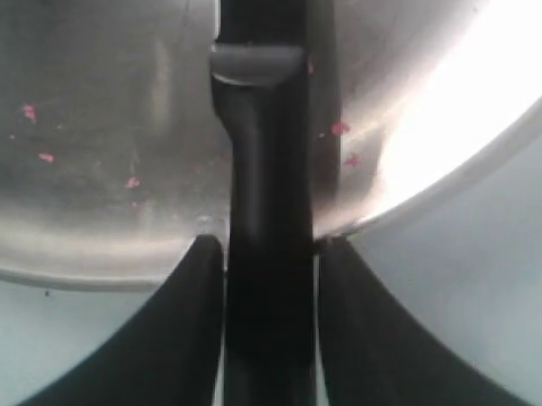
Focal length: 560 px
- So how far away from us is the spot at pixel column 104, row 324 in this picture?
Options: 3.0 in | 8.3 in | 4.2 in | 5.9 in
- 5.9 in
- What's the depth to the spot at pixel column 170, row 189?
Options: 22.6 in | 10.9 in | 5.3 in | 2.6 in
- 5.3 in
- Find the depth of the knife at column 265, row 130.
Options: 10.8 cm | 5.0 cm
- 10.8 cm
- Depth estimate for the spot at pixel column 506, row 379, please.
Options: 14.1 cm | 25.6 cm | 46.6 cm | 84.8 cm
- 14.1 cm
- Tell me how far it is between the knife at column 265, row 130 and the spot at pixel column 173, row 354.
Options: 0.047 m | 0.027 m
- 0.047 m
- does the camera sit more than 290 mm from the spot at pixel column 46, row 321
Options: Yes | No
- No
